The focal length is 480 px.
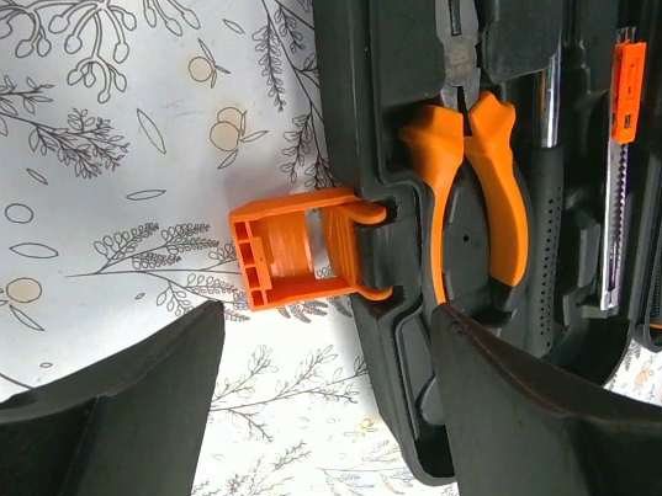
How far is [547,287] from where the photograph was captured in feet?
0.683

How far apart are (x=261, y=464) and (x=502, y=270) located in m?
0.128

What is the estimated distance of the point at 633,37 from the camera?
179 mm

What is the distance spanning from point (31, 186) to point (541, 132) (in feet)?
0.559

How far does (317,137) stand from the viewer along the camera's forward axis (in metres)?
0.162

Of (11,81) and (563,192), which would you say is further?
(563,192)

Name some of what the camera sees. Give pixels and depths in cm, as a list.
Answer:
- orange latch (291,252): 16.2 cm

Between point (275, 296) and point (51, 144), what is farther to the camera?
point (275, 296)

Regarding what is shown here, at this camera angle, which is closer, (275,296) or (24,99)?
(24,99)

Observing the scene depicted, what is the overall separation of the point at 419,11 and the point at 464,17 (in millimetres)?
20

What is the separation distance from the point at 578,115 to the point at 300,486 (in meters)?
0.198

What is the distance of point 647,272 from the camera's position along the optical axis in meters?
0.233

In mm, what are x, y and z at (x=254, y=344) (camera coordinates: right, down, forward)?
(-28, 36, 178)

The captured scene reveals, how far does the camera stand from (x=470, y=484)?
0.352ft

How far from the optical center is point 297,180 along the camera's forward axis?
0.536 ft

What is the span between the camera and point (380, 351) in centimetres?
17.5

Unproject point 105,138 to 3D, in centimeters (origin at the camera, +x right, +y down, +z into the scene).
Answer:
(-6.2, -3.0, 13.3)

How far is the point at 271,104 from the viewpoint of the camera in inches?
5.93
